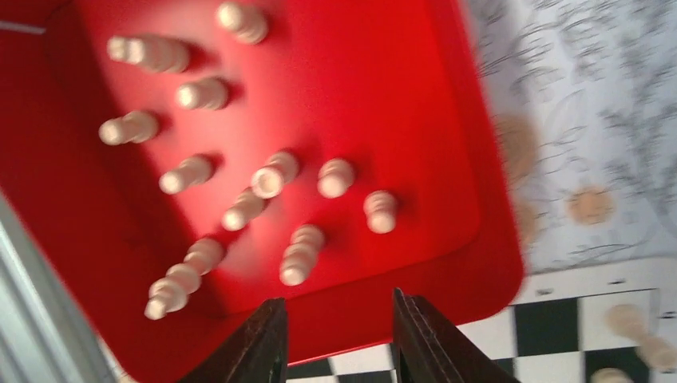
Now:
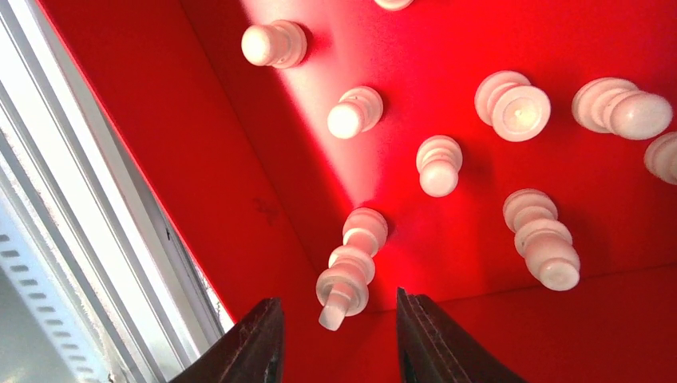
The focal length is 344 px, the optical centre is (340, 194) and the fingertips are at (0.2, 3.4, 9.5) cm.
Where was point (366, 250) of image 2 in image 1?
[197, 266]
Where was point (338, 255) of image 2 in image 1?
[174, 270]
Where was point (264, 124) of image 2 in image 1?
[130, 178]
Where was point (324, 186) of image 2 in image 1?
[176, 222]
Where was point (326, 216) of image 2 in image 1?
[178, 244]
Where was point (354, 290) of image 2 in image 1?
[174, 291]
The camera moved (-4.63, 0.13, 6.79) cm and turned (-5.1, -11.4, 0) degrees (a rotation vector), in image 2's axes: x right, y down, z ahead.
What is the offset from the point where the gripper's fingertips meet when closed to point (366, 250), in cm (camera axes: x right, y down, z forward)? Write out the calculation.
Same point in image 1: (197, 266)
Lens distortion: small
Corrected for the turn = (197, 266) rotated by (5.1, 11.4, 0) degrees = (273, 231)
Shift in x = 273 - 366 = -93 px
Pixels from centre = 273 - 340 = -67 px
Depth = (focal length * move right - pixels from centre * move ahead) / shift = (344 * (-4.63) - (-67) * 6.79) / (-93) = (-1592.72 - (-454.93)) / (-93) = -1137.79 / (-93) = 12.2 cm
Right of the camera = (x - centre x) * depth / focal length = (366 - 340) * 12.2 / 344 = 0.9 cm
Down from the camera = (y - centre y) * depth / focal length = (250 - 194) * 12.2 / 344 = 2.0 cm
Offset = (right, down, depth) - fingertips = (0.9, 2.0, 12.2) - (0.2, 3.4, 9.5) = (0.7, -1.4, 2.7) cm
Is that point where the fingertips would close? no
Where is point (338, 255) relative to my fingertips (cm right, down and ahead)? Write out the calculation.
Same point in image 1: (174, 270)
Lens distortion: small
Corrected for the turn = (174, 270) rotated by (5.1, 11.4, 0) degrees = (254, 234)
Shift in x = 254 - 338 = -84 px
Pixels from centre = 254 - 340 = -86 px
Depth = (focal length * move right - pixels from centre * move ahead) / shift = (344 * (-4.63) - (-86) * 6.79) / (-84) = (-1592.72 - (-583.94)) / (-84) = -1008.78 / (-84) = 12.0 cm
Right of the camera = (x - centre x) * depth / focal length = (338 - 340) * 12.0 / 344 = -0.1 cm
Down from the camera = (y - centre y) * depth / focal length = (255 - 194) * 12.0 / 344 = 2.1 cm
Offset = (right, down, depth) - fingertips = (-0.1, 2.1, 12.0) - (0.2, 3.4, 9.5) = (-0.3, -1.3, 2.5) cm
Is that point where the fingertips would close? no
